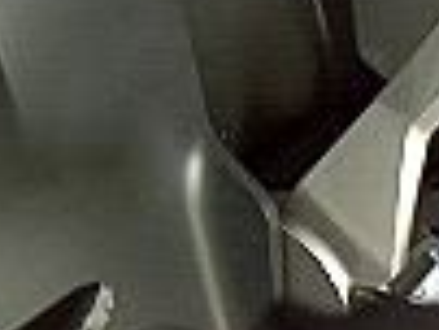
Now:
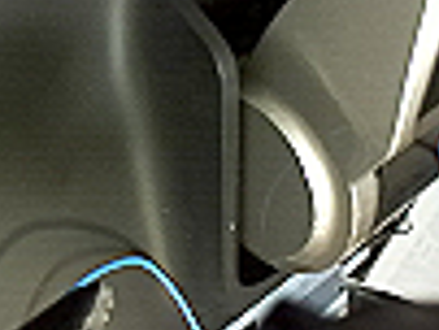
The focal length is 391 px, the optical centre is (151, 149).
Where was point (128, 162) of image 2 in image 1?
[200, 273]
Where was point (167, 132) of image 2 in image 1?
[227, 250]
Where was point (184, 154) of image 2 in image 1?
[241, 265]
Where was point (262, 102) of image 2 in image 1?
[296, 229]
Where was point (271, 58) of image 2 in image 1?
[299, 202]
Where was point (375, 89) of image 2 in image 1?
[372, 228]
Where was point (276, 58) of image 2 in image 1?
[302, 202]
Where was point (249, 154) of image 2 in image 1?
[289, 263]
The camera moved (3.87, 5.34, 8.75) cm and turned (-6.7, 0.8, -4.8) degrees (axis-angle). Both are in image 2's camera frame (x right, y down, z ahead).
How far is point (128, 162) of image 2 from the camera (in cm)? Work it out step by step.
In image 1: (200, 273)
Lens distortion: small
With the camera's turn undone = (200, 273) rotated by (6.7, -0.8, 4.8) degrees = (185, 227)
Parallax in y = 227 - 162 = 65 px
Pixels from centre = 227 - 149 = 78 px
Depth = (focal length * move down - pixels from centre * move ahead) / parallax = (391 * 5.34 - 78 * 8.75) / 65 = (2087.94 - 682.5) / 65 = 1405.44 / 65 = 21.6 cm
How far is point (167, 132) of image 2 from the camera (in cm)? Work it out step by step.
In image 1: (227, 250)
Lens distortion: small
With the camera's turn undone = (227, 250) rotated by (6.7, -0.8, 4.8) degrees = (213, 208)
Parallax in y = 208 - 132 = 76 px
Pixels from centre = 208 - 149 = 59 px
Depth = (focal length * move down - pixels from centre * move ahead) / parallax = (391 * 5.34 - 59 * 8.75) / 76 = (2087.94 - 516.25) / 76 = 1571.69 / 76 = 20.7 cm
